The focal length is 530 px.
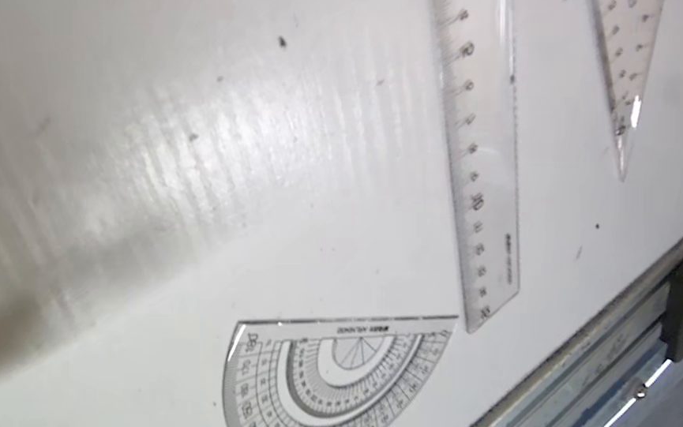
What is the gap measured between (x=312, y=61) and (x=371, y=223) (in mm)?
51

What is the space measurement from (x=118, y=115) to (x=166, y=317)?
4.8cm

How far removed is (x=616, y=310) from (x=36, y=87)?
29.1cm

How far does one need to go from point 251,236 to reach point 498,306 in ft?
0.410

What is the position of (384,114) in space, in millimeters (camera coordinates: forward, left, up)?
(145, -10, 25)

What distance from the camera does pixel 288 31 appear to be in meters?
0.117

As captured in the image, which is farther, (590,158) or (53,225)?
(590,158)

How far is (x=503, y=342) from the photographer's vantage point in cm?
23.5

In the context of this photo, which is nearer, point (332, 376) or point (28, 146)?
point (28, 146)

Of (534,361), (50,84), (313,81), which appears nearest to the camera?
(50,84)

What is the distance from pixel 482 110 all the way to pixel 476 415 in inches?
5.32

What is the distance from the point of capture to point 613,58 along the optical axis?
0.207 m

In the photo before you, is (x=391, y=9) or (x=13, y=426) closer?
(x=13, y=426)

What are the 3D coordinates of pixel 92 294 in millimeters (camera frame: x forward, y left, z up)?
(108, 55, -17)

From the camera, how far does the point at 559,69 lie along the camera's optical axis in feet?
0.615

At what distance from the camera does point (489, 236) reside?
198mm

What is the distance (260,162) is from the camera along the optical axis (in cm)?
12.4

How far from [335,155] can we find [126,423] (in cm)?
8.3

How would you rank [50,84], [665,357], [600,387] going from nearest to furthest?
[50,84] → [600,387] → [665,357]

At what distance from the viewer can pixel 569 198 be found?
0.225 m

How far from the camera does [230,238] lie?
127mm

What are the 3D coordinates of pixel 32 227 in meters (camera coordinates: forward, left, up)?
(0.095, 0.061, -0.003)

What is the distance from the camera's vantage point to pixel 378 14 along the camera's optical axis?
132 mm
